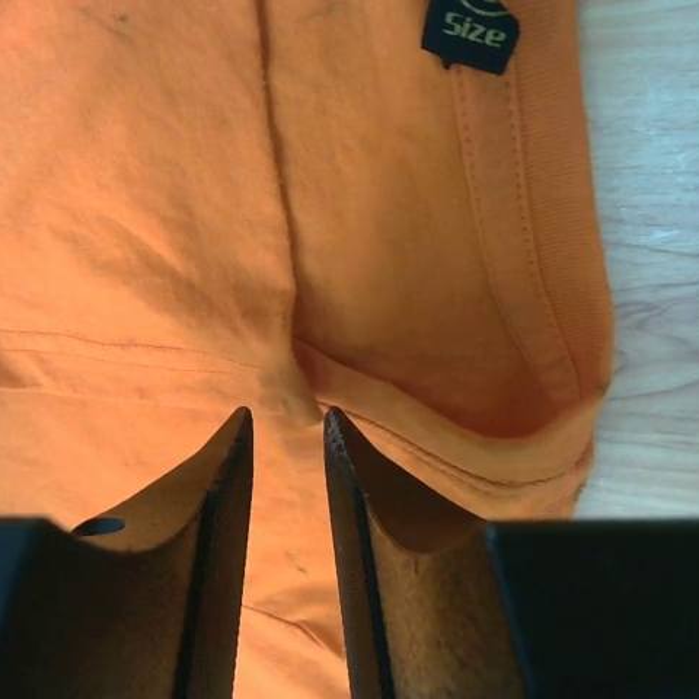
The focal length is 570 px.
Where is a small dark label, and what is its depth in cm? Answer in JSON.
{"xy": [469, 32], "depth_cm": 9.4}
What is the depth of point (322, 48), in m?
0.11
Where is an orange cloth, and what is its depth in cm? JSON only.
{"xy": [191, 210], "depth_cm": 13.7}
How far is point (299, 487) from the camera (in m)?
0.18
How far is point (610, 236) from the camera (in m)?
0.11
